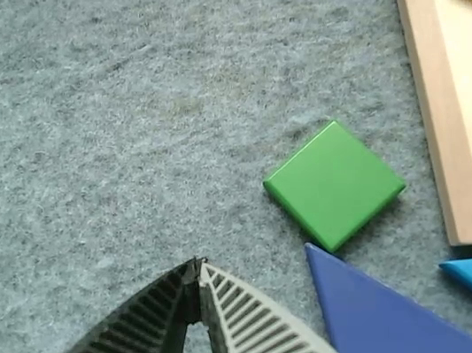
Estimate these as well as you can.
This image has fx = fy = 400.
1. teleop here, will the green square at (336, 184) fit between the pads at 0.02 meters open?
no
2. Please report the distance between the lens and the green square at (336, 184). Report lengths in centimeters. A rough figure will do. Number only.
14
